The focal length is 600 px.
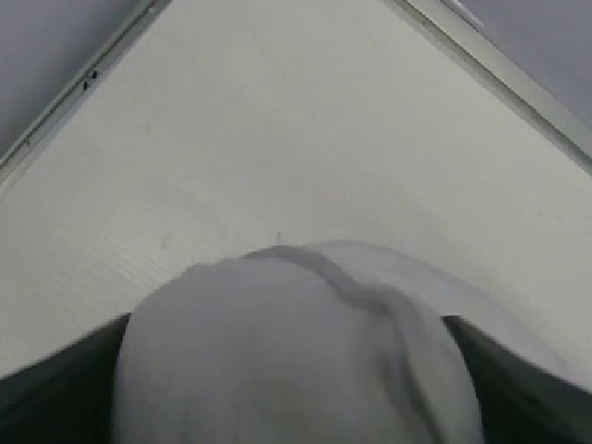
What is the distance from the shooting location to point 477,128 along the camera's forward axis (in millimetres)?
463

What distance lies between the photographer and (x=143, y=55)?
42.0 centimetres

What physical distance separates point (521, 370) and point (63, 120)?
0.370m

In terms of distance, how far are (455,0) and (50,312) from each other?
373 millimetres

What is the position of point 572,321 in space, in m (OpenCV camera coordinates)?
(0.215, 0.077, 0.452)

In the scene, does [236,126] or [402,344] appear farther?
[236,126]

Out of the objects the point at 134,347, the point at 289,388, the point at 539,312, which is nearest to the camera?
the point at 289,388

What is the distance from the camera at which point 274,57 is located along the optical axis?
440mm

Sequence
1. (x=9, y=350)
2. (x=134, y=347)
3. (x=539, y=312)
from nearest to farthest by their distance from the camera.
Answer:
(x=134, y=347) < (x=9, y=350) < (x=539, y=312)

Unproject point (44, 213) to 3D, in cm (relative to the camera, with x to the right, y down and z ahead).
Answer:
(-16.0, -0.5, 38.7)

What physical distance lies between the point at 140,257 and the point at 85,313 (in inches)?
1.94

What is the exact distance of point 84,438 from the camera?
0.107 metres

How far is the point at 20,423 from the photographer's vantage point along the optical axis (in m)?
0.084

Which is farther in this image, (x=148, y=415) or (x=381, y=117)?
(x=381, y=117)

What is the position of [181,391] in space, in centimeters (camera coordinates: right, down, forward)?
(-1.9, 2.9, 10.1)

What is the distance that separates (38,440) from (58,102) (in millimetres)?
361

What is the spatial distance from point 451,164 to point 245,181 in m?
0.157

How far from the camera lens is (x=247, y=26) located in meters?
0.439

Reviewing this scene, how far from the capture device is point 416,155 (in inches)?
17.66

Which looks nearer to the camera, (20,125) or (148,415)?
(148,415)

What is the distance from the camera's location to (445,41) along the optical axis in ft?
1.573

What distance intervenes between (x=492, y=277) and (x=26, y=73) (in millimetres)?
343

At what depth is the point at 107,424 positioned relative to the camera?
117 mm
